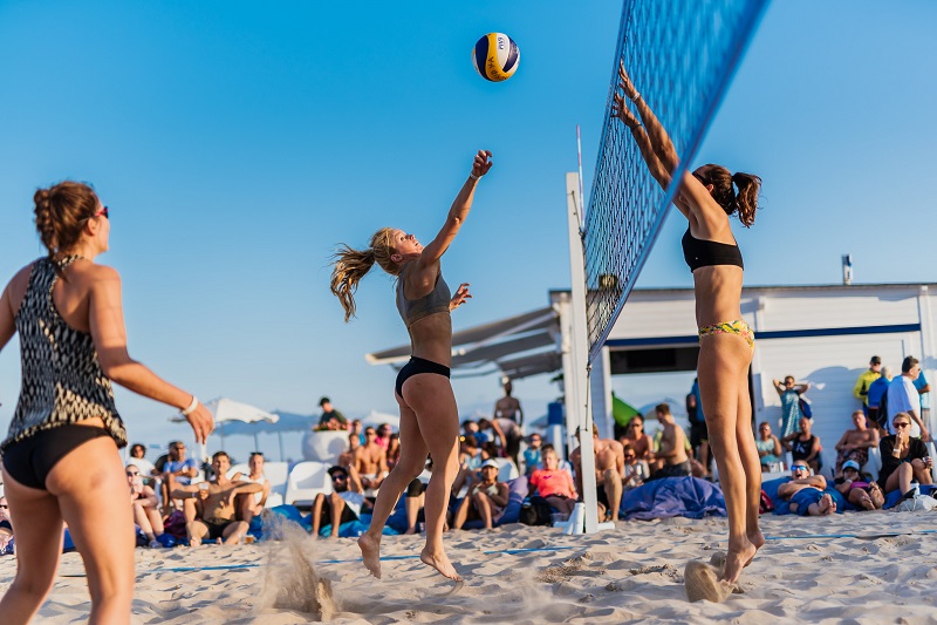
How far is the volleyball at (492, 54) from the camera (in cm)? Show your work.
Opposite edges: (495, 32), (495, 82)
Physical size ≈ 28.2 cm
Apparent size = 82 - 32 = 50 px
Focal length ≈ 930 px
Distance = focal length * physical size / apparent size = 930 * 28.2 / 50 = 524.5 cm
